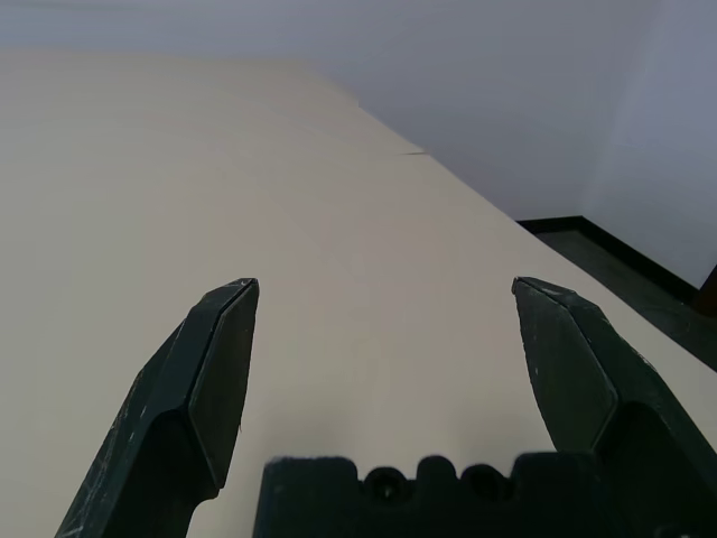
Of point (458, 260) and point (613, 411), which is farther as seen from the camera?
point (458, 260)

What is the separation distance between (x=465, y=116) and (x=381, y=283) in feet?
3.93

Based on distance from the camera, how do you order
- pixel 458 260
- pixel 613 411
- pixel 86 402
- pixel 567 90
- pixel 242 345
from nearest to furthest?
pixel 613 411
pixel 242 345
pixel 86 402
pixel 458 260
pixel 567 90

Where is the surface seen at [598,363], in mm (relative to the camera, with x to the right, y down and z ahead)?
(46, 18, 82)

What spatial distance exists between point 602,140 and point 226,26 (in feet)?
4.63

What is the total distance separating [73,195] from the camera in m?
0.32

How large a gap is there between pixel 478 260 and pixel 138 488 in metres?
0.25

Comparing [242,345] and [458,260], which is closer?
[242,345]

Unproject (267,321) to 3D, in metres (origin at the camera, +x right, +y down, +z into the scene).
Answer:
(-0.042, 0.026, 0.217)

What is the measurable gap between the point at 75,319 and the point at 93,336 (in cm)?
1.7

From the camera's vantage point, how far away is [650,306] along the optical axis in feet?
5.21

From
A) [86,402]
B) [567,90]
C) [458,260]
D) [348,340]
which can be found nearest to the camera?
[86,402]

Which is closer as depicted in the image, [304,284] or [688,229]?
[304,284]

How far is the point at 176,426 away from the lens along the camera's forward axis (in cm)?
7.8

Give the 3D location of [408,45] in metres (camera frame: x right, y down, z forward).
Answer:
(0.141, -0.558, 1.094)

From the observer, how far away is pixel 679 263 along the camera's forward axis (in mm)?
1601

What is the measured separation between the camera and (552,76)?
1.37 m

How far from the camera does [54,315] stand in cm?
20.7

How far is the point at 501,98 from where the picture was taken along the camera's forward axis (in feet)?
4.36

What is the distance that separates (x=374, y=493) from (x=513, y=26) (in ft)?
4.61

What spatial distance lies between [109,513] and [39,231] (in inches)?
10.57

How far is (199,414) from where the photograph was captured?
0.265 ft

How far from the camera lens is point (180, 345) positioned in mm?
88
